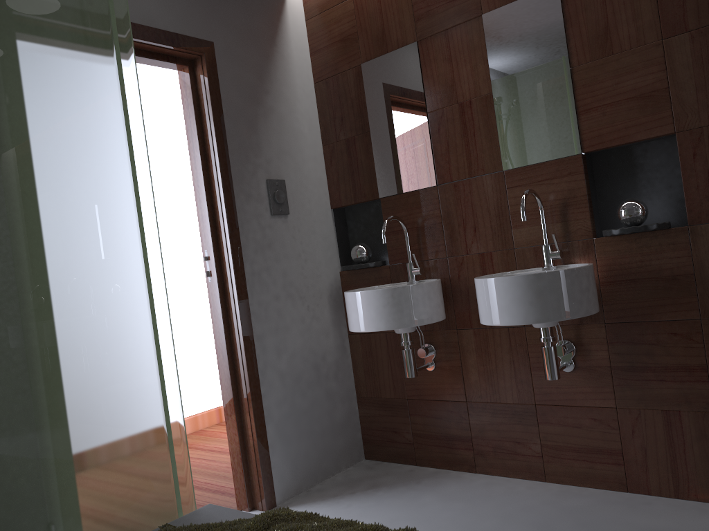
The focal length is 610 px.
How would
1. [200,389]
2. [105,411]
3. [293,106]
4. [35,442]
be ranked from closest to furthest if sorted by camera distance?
[35,442]
[105,411]
[293,106]
[200,389]

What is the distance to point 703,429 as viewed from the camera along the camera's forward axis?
6.88 ft

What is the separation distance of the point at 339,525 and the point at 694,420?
1535 mm

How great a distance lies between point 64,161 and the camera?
4.29ft

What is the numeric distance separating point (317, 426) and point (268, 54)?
1745 mm

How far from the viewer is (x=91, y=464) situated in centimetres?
128

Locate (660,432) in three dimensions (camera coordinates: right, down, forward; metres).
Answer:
(1.09, 0.59, 2.18)

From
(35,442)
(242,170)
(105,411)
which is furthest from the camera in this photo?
(242,170)

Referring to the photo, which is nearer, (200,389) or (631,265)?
(631,265)

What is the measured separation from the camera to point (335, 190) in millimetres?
3052

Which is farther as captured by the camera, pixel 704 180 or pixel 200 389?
pixel 200 389

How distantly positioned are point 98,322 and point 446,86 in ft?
5.97

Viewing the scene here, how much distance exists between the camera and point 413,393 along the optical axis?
112 inches

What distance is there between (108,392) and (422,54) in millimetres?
1977

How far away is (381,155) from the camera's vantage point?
2.85m

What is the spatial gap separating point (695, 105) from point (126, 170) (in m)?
1.79

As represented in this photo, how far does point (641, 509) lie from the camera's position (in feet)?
6.97

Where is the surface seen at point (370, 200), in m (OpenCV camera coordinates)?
(0.08, -0.31, 2.96)

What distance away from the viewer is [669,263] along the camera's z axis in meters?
2.12

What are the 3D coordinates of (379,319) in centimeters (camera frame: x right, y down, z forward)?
(10, 21, 243)

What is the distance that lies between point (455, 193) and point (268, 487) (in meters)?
1.48

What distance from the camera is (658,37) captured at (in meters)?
2.08

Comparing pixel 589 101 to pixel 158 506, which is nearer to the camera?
pixel 158 506
